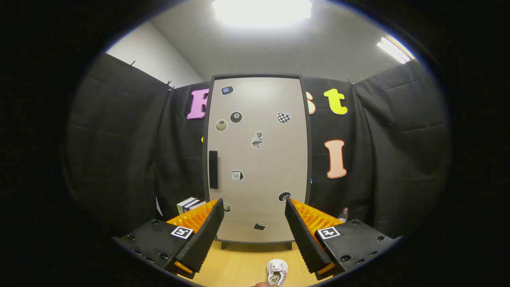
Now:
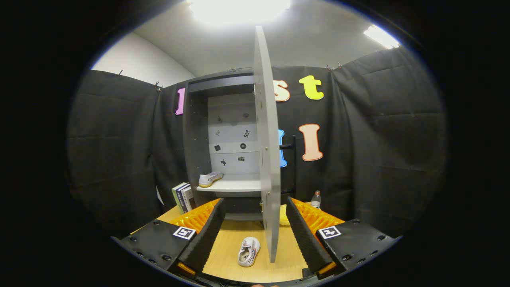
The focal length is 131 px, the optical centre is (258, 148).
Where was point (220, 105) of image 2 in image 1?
hidden
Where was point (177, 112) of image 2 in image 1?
[188, 116]
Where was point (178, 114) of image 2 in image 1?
[189, 118]
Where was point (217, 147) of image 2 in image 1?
hidden
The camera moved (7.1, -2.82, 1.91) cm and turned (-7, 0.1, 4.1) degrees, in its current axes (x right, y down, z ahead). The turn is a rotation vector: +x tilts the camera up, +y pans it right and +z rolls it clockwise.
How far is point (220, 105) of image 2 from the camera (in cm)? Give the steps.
Same point in image 1: hidden, so can't triangulate
Estimated depth: about 80.7 cm
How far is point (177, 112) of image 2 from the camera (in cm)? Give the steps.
Same point in image 1: (188, 116)
Lens distortion: too large to triangulate
Estimated depth: about 90.9 cm
